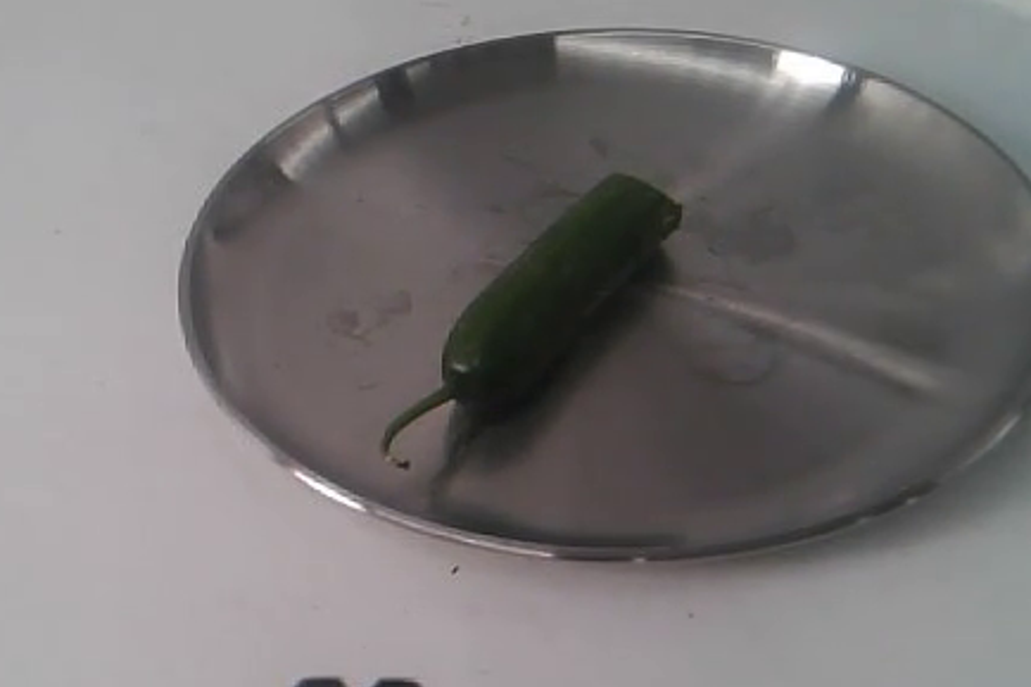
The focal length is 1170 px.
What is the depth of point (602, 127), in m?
0.43
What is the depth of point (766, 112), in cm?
42.0
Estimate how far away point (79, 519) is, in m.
0.33
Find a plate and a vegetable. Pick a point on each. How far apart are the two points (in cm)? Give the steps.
Plate: pixel (300, 246), depth: about 40.2 cm
Vegetable: pixel (547, 303), depth: about 33.6 cm
Difference in the image plane: about 7.9 cm
Depth difference = 40.2 - 33.6 = 6.6 cm
Distance = sqrt(difference in the image plane^2 + depth difference^2) = sqrt(7.9^2 + 6.6^2) = 10.3 cm
